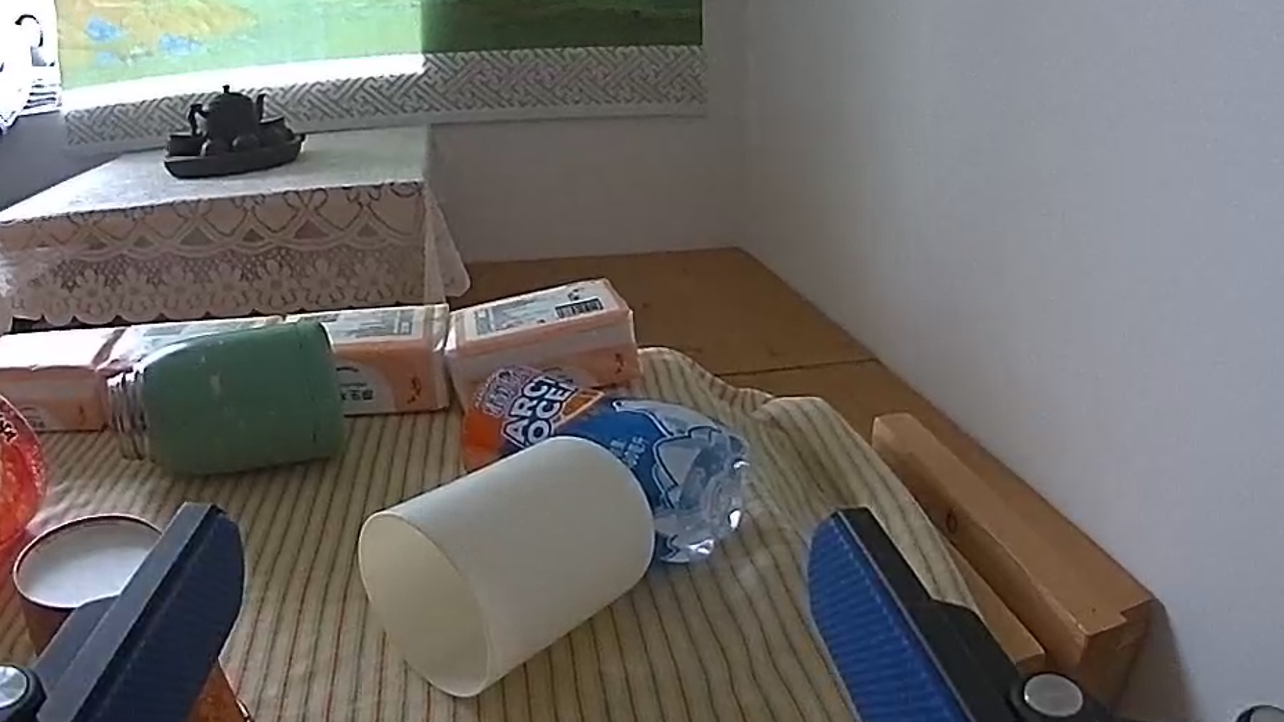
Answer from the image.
- If the orange cup at column 85, row 559 were shoved straight away from the white paper cup at column 491, row 566, which way would it slide in the camera's view, right or left?
= left
- Scanning the picture left to right like English text, which would you reach first, the orange cup at column 85, row 559 or the white paper cup at column 491, row 566?
= the orange cup
